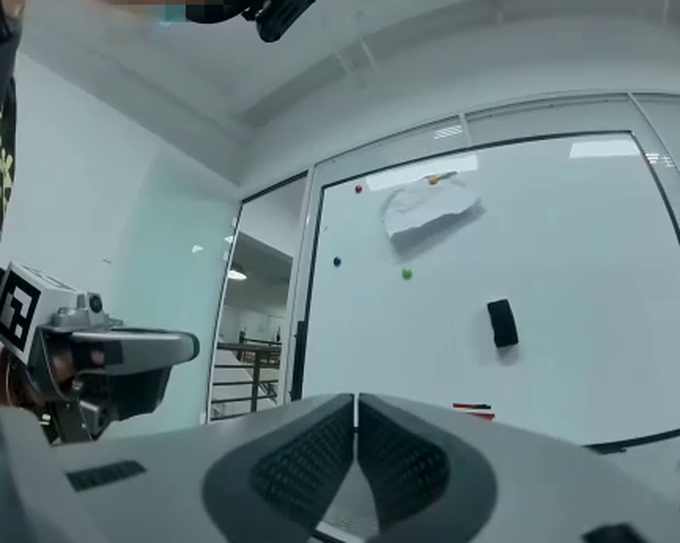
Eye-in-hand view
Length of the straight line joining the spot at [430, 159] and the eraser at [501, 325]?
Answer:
2.0 feet
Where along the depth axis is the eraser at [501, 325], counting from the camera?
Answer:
1.6 feet
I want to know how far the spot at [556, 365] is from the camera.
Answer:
1.3 feet
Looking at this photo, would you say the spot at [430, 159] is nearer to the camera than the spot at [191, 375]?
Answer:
Yes
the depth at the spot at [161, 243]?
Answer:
5.0 feet
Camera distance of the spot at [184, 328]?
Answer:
5.1 feet
